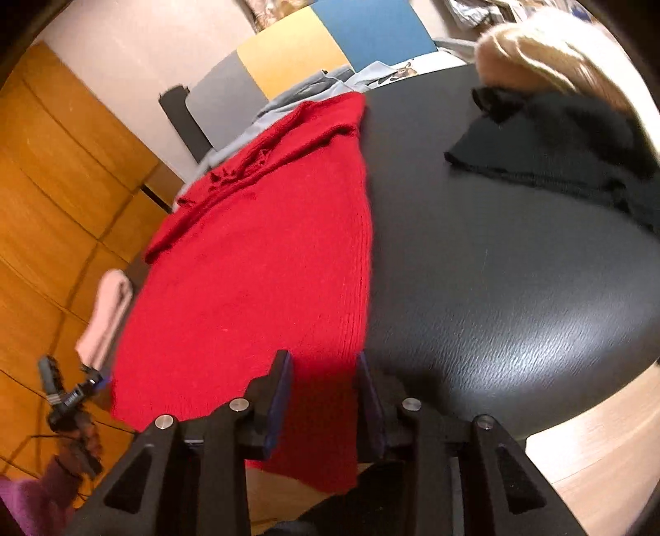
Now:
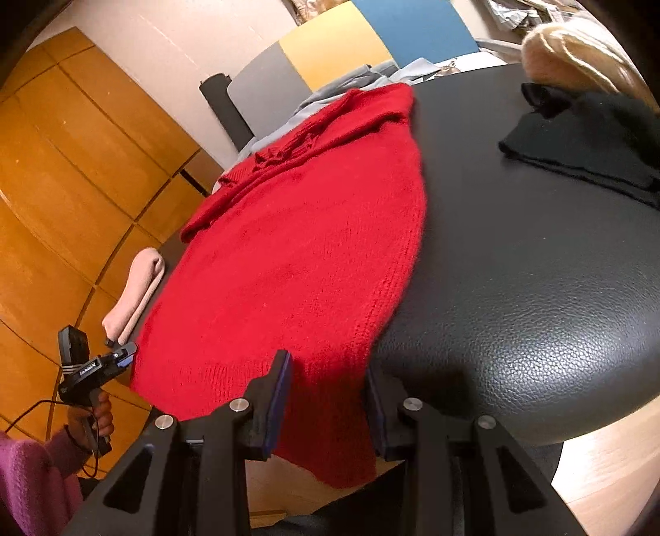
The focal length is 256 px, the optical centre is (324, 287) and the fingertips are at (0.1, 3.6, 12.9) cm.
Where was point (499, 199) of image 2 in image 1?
[444, 212]
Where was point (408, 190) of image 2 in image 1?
[354, 208]
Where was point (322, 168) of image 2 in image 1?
[275, 186]
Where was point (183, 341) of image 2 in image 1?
[155, 366]
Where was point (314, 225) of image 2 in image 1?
[267, 247]
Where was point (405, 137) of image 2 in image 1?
[354, 150]
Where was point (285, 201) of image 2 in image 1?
[241, 221]
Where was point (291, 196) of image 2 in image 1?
[246, 216]
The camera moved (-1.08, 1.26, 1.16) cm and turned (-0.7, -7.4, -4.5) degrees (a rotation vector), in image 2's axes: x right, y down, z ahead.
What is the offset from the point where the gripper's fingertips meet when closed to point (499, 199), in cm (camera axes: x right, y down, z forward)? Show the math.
Same point in image 1: (444, 212)
Lens distortion: too large to triangulate
Depth by eye: about 14.4 cm
Right of the camera: about 12.6 cm
Down from the camera: about -6.3 cm
Offset = (right, down, depth) - fingertips = (12.6, -6.3, 14.4) - (0.1, 3.6, 12.9) = (12.5, -9.9, 1.5) cm
Would closing now pinch that exact spot? no
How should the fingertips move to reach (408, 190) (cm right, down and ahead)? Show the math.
Same point in image 1: (354, 208)
Lens distortion: too large to triangulate
Depth by eye: about 18.3 cm
Right of the camera: about 6.6 cm
Down from the camera: about -7.6 cm
Offset = (right, down, depth) - fingertips = (6.6, -7.6, 18.3) - (0.1, 3.6, 12.9) = (6.5, -11.2, 5.4) cm
Would closing now pinch that exact spot? no
